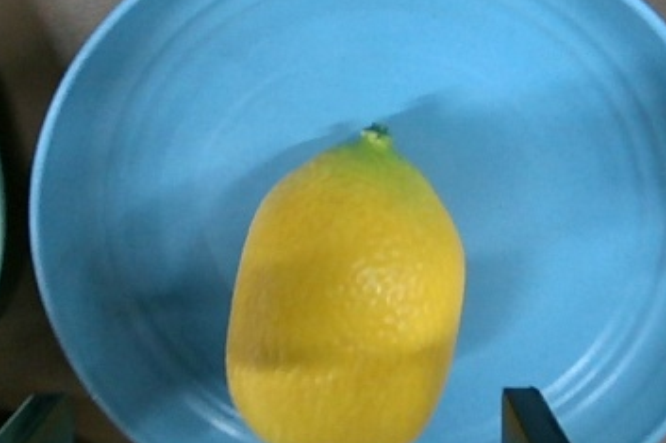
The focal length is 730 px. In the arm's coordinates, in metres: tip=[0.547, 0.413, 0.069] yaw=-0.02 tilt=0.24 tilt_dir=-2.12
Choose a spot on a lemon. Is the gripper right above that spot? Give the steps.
Lemon: pixel (346, 302)
Spot straight below the gripper: (290, 395)
Offset right in the picture ≈ 0.012 m
Offset up in the picture ≈ 0.021 m
Picture right, in the arm's axes = (cos(yaw), sin(yaw)) = (cos(-0.02), sin(-0.02)) = (1.000, -0.020)
Picture up, in the arm's axes = (-sin(yaw), cos(yaw)) = (0.020, 1.000)
Move = offset right * picture right + offset up * picture up = 0.012 * (1.000, -0.020) + 0.021 * (0.020, 1.000) = (0.012, 0.021) m
Goal = tip + move = (0.547, 0.413) + (0.012, 0.021) = (0.559, 0.434) m
Distance to move = sqrt(0.012^2 + 0.021^2) = 0.024 m
Lined up (within 0.02 m)? 0.024 >= 0.02, so no
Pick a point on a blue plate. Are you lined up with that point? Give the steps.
Blue plate: pixel (578, 151)
Spot straight below the gripper: (290, 395)
Offset right in the picture ≈ 0.070 m
Offset up in the picture ≈ 0.041 m
Picture right, in the arm's axes = (cos(yaw), sin(yaw)) = (cos(-0.02), sin(-0.02)) = (1.000, -0.020)
Picture up, in the arm's axes = (-sin(yaw), cos(yaw)) = (0.020, 1.000)
Move = offset right * picture right + offset up * picture up = 0.070 * (1.000, -0.020) + 0.041 * (0.020, 1.000) = (0.071, 0.040) m
Goal = tip + move = (0.547, 0.413) + (0.071, 0.040) = (0.618, 0.453) m
Distance to move = sqrt(0.071^2 + 0.040^2) = 0.081 m
Lined up (within 0.02 m)? 0.081 >= 0.02, so no
